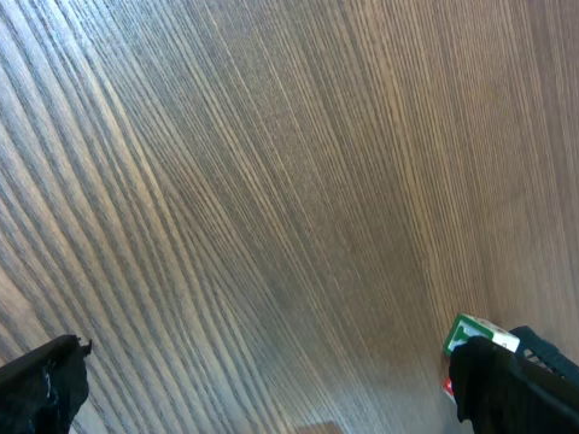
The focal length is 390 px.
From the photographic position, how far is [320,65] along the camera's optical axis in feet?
0.63

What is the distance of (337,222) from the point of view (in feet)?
0.71

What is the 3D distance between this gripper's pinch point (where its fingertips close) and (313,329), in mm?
137

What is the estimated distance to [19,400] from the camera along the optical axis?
0.231 ft

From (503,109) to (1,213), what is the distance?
0.916ft

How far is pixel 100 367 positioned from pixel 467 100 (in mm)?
248

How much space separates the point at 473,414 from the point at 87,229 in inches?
6.03

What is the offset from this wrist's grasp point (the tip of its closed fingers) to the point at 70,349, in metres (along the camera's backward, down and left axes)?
(0.008, -0.004, 0.046)

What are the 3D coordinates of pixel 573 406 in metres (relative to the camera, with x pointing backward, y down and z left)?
(-0.063, 0.030, -0.045)

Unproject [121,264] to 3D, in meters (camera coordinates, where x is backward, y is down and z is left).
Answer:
(-0.173, 0.021, 0.075)

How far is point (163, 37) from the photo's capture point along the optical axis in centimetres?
15.9

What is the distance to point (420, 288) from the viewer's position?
0.844 feet

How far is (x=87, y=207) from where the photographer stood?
0.530 feet

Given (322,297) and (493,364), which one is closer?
(493,364)

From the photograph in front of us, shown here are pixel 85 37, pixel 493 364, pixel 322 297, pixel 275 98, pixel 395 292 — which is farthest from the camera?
pixel 395 292

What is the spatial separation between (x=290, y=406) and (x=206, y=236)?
12.1 centimetres

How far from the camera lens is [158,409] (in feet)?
0.65

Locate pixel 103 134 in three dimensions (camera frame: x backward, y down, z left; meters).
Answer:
(-0.158, -0.034, 0.077)

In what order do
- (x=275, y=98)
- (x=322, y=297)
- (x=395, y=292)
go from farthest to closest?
(x=395, y=292) → (x=322, y=297) → (x=275, y=98)

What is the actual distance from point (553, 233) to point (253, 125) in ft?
0.85

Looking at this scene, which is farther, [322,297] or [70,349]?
[322,297]

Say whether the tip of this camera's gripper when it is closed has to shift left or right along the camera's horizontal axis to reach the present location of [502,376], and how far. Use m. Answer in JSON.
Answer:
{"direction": "right", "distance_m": 0.047}

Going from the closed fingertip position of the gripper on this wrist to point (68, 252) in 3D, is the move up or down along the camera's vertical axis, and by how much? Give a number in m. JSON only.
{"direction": "up", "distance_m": 0.019}

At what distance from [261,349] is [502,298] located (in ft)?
0.64

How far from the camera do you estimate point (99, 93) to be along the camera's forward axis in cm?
15.4

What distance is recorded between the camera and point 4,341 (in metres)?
0.16

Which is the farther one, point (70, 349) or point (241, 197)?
point (241, 197)
